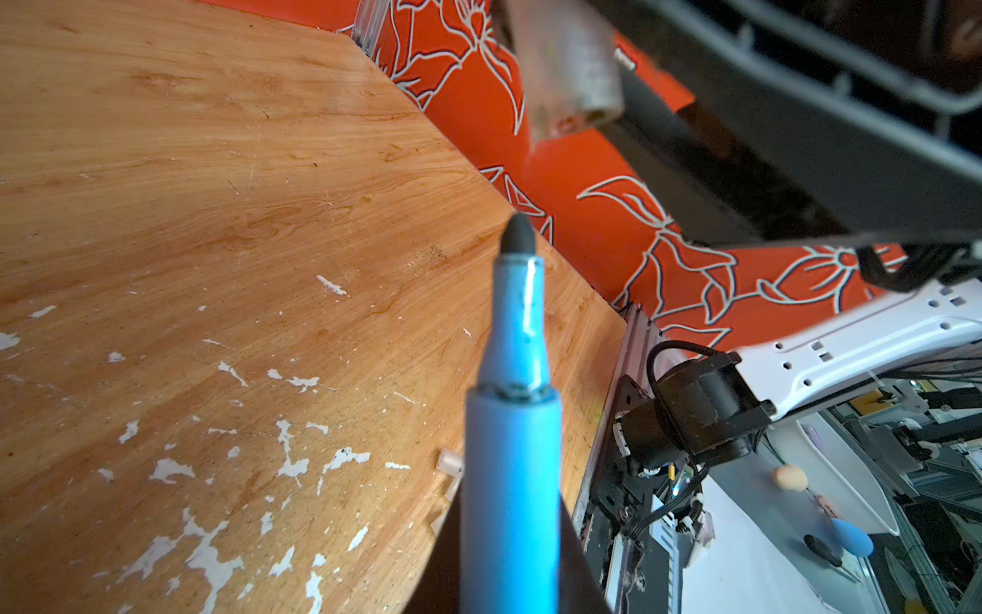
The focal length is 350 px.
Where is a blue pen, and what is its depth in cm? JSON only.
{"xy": [519, 578], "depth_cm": 4.8}
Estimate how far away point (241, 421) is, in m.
0.22
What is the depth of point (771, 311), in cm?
57.3
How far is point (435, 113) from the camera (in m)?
0.70
